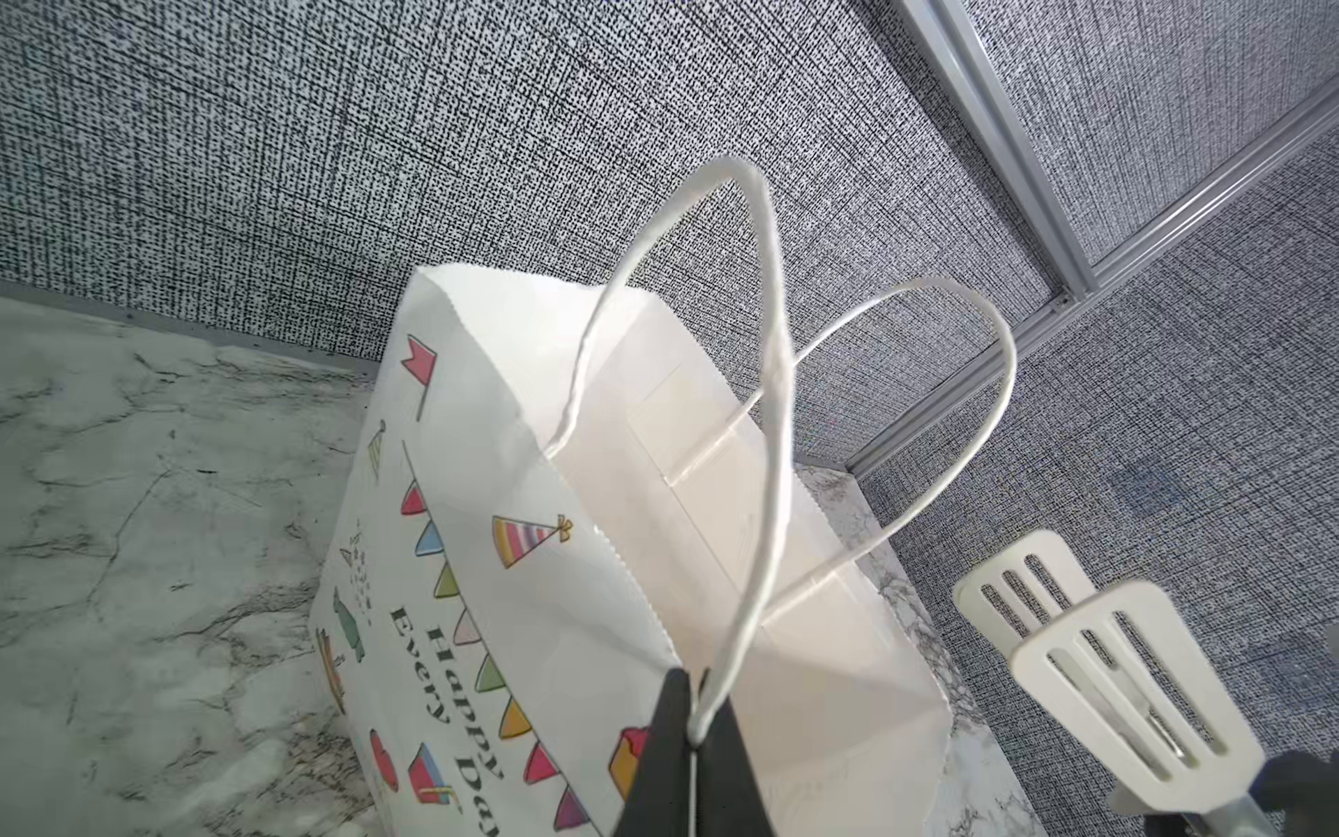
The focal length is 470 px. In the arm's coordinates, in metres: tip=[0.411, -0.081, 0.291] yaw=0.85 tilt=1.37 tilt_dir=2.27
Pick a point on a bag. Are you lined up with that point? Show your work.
Bag: at (527, 579)
Spot straight below the gripper: (562, 762)
Offset right in the picture ≈ -0.023 m
Offset up in the picture ≈ 0.035 m
Picture right, in the arm's axes = (cos(yaw), sin(yaw)) = (cos(0.85), sin(0.85)) = (0.660, 0.751)
Picture up, in the arm's axes = (-sin(yaw), cos(yaw)) = (-0.751, 0.660)
Move = offset right × picture right + offset up × picture up = -0.023 × (0.660, 0.751) + 0.035 × (-0.751, 0.660) = (-0.041, 0.006) m
New position = tip + move = (0.411, -0.081) + (-0.041, 0.006) = (0.370, -0.075) m
Distance to move = √((-0.041)² + 0.006²) = 0.041 m
Lined up (within 0.02 m)? 0.041 ≥ 0.02, so no
